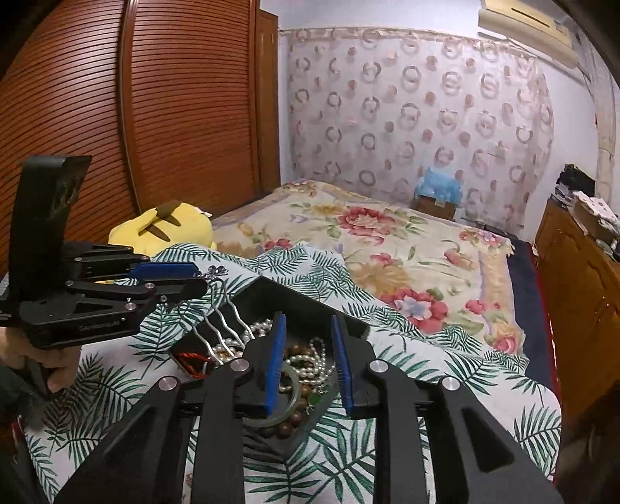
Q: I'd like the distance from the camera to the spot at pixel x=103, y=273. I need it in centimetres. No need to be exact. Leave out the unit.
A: 14
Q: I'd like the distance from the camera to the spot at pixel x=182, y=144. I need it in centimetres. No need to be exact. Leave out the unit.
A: 82
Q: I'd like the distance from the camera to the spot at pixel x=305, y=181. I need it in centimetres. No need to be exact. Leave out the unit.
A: 141
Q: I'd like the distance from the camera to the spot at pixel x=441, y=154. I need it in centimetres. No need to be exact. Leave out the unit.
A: 153
